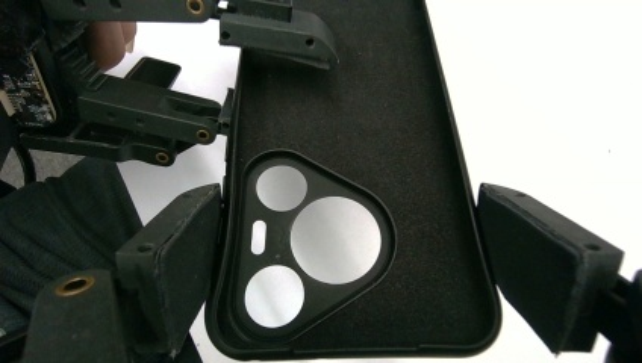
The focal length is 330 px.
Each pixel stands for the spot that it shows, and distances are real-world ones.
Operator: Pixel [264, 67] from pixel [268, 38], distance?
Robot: 22mm.
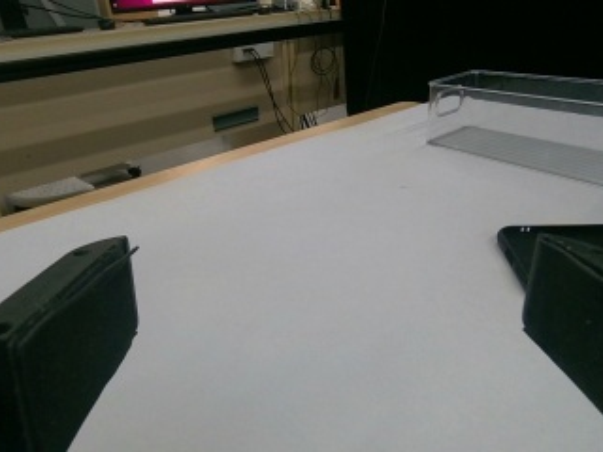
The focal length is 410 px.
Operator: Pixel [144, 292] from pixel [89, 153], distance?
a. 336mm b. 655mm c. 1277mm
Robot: c
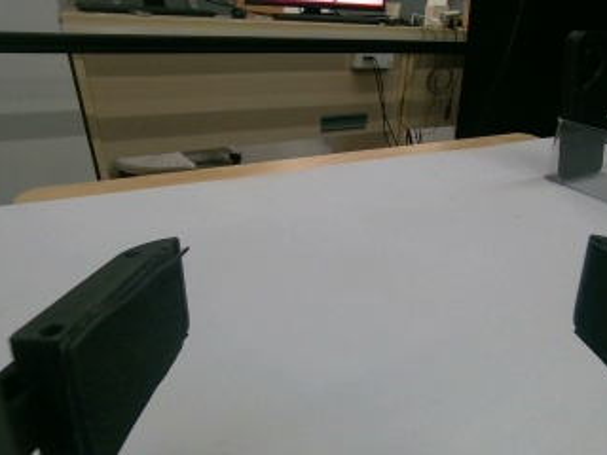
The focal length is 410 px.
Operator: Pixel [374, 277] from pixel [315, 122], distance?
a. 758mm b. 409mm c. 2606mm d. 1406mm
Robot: d
